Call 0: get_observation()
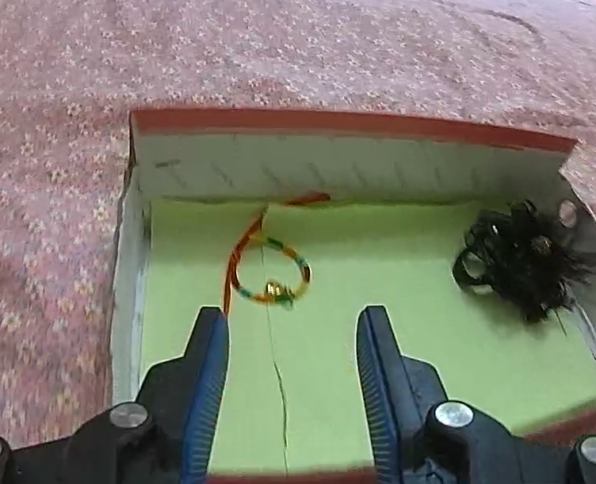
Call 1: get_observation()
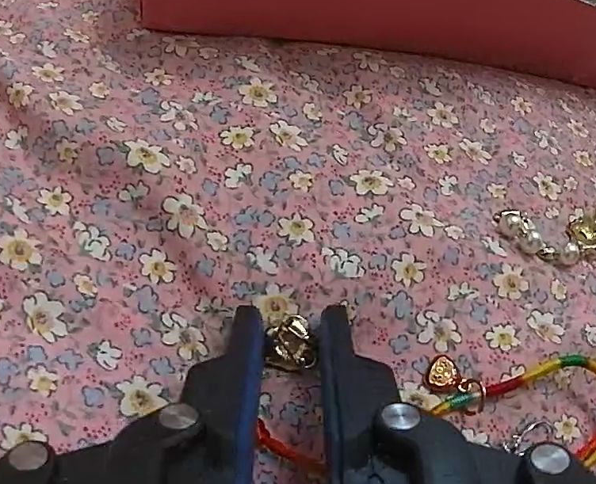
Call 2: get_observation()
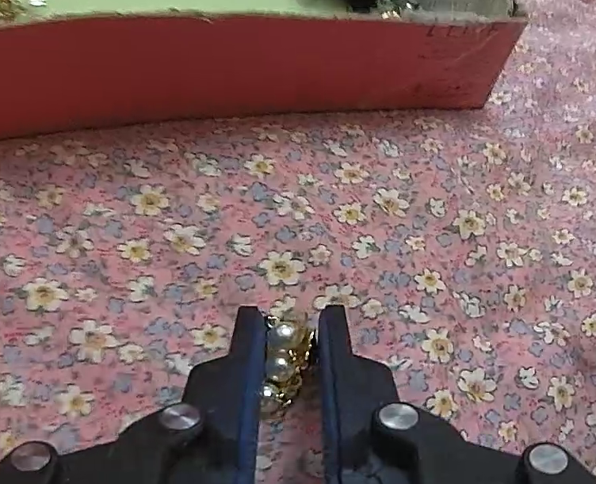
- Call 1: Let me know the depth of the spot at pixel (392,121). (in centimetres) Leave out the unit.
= 15.7
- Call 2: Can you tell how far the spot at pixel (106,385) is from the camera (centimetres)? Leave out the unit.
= 11.3
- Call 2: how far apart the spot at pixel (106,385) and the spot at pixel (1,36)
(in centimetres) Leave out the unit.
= 9.8
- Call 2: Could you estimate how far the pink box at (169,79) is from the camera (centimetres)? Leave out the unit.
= 14.3
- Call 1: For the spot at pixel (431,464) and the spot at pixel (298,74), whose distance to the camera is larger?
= spot at pixel (298,74)
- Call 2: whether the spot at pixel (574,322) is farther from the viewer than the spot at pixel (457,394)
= Yes.
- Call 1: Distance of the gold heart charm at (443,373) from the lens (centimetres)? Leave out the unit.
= 11.9
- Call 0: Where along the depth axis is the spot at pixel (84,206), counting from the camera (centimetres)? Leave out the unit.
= 28.9
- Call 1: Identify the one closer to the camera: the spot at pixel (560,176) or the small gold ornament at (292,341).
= small gold ornament at (292,341)
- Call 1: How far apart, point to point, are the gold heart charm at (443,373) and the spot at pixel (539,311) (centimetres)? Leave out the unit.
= 3.8
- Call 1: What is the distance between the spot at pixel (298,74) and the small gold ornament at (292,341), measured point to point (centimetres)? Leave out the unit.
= 9.2
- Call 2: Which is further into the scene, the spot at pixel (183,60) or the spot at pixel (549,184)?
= spot at pixel (549,184)
